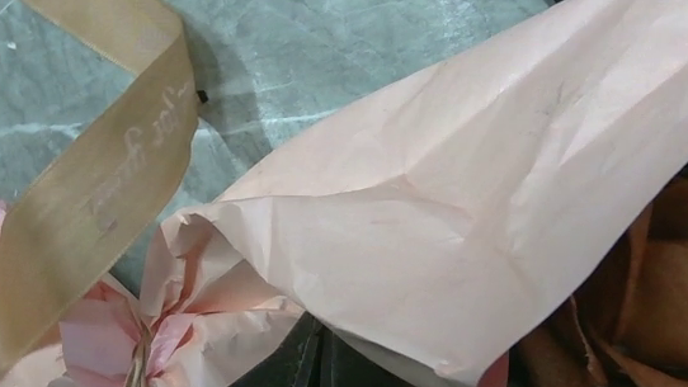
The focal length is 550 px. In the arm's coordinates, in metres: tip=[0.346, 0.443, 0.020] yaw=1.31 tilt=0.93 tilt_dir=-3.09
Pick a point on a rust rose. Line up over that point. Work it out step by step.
Rust rose: at (674, 348)
Where the gripper would land: (340, 318)
Gap right in the picture ≈ 0.080 m
Gap up in the picture ≈ 0.001 m
Picture right, in the arm's axes = (cos(yaw), sin(yaw)) = (cos(1.31), sin(1.31)) = (0.258, 0.966)
Picture up, in the arm's axes = (-sin(yaw), cos(yaw)) = (-0.966, 0.258)
Move = gap right · picture right + gap up · picture up = 0.080 · (0.258, 0.966) + 0.001 · (-0.966, 0.258) = (0.020, 0.078) m
Goal = tip + move = (0.346, 0.443) + (0.020, 0.078) = (0.366, 0.521) m
Length of the move = √(0.020² + 0.078²) = 0.081 m
Already lined up (within 0.02 m)? 0.081 ≥ 0.02, so no
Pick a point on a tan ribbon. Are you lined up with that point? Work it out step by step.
Tan ribbon: at (99, 193)
Where the gripper would land: (340, 318)
Gap right in the picture ≈ -0.054 m
Gap up in the picture ≈ 0.034 m
Picture right, in the arm's axes = (cos(yaw), sin(yaw)) = (cos(1.31), sin(1.31)) = (0.258, 0.966)
Picture up, in the arm's axes = (-sin(yaw), cos(yaw)) = (-0.966, 0.258)
Move = gap right · picture right + gap up · picture up = -0.054 · (0.258, 0.966) + 0.034 · (-0.966, 0.258) = (-0.047, -0.043) m
Goal = tip + move = (0.346, 0.443) + (-0.047, -0.043) = (0.299, 0.400) m
Length of the move = √((-0.047)² + (-0.043)²) = 0.064 m
Lined up (within 0.02 m)? 0.064 ≥ 0.02, so no
